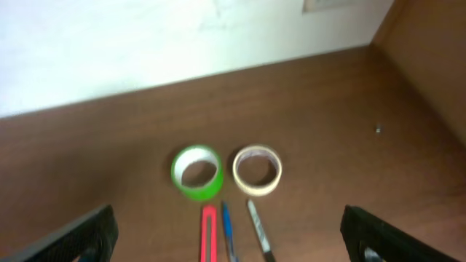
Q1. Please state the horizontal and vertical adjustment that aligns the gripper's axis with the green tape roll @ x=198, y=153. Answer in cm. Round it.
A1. left by 6 centimetres, then down by 16 centimetres

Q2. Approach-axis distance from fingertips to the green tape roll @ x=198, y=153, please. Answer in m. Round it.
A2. 0.32 metres

